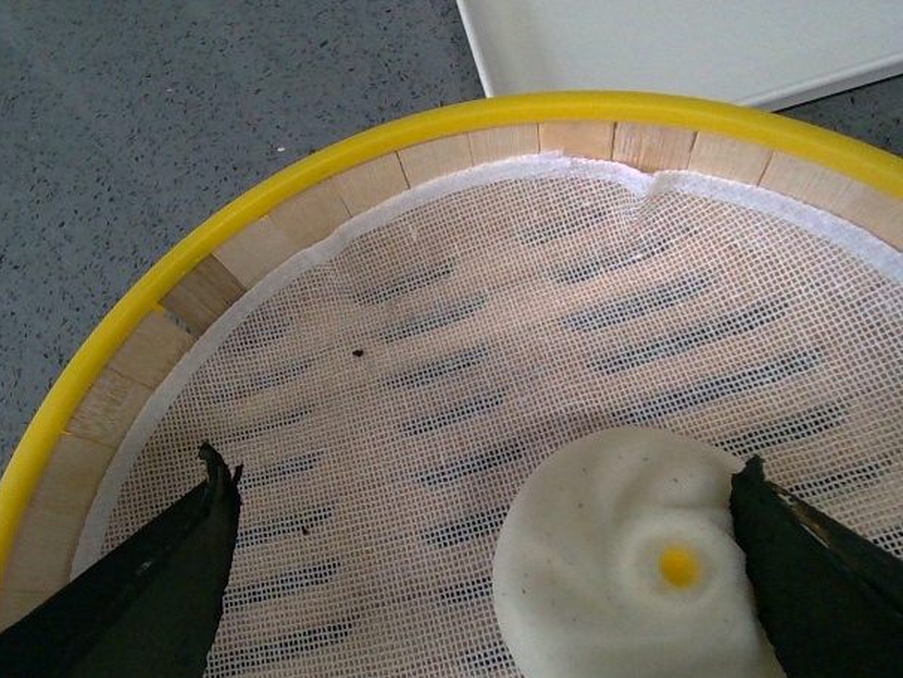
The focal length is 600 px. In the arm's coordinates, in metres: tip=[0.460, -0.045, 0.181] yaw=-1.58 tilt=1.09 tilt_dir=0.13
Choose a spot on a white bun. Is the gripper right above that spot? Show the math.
White bun: at (627, 599)
Spot straight below the gripper: (505, 547)
Offset right in the image: about 0.022 m
Offset up in the image: about -0.017 m
Image right, in the arm's axes = (cos(yaw), sin(yaw)) = (cos(-1.58), sin(-1.58)) = (-0.009, -1.000)
Image up, in the arm's axes = (-sin(yaw), cos(yaw)) = (1.000, -0.009)
Move = offset right * image right + offset up * image up = 0.022 * (-0.009, -1.000) + (-0.017) * (1.000, -0.009) = (-0.017, -0.022) m
Goal = tip + move = (0.460, -0.045) + (-0.017, -0.022) = (0.443, -0.067) m
Length of the move = sqrt((-0.017)^2 + (-0.022)^2) = 0.028 m
Lined up (within 0.02 m)? 0.028 >= 0.02, so no
